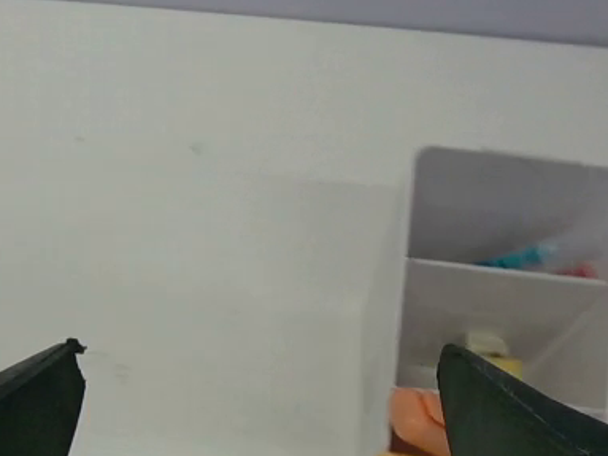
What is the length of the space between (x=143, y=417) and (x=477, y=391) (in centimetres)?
25.5

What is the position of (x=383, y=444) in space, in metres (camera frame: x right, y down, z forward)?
(0.033, 0.090, 0.255)

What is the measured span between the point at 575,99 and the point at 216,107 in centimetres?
27.8

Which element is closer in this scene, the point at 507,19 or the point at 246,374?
the point at 246,374

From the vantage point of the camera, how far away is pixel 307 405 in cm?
34.4

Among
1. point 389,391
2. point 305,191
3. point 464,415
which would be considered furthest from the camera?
point 305,191

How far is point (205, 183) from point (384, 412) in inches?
8.74

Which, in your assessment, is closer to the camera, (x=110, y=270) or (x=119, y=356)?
(x=119, y=356)

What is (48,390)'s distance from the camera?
12.4 centimetres

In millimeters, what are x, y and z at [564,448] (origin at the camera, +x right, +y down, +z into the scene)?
(36, 30, 84)

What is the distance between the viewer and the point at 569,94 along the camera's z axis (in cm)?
50.2

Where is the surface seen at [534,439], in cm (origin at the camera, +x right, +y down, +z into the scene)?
(3.4, 3.2, 9.2)

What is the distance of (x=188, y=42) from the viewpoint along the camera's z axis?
50.0 centimetres

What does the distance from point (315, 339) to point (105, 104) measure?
0.771ft

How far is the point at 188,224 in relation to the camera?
1.326 ft

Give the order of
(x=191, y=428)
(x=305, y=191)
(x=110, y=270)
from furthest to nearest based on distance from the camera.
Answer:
(x=305, y=191) > (x=110, y=270) > (x=191, y=428)

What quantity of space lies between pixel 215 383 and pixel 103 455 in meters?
0.070

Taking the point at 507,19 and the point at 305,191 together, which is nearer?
the point at 305,191

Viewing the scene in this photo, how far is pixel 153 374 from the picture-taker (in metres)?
0.346

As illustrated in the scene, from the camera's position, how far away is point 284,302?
0.379 meters

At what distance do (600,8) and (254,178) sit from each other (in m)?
0.309

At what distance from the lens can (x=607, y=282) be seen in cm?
26.9

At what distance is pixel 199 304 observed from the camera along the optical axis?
37.3cm
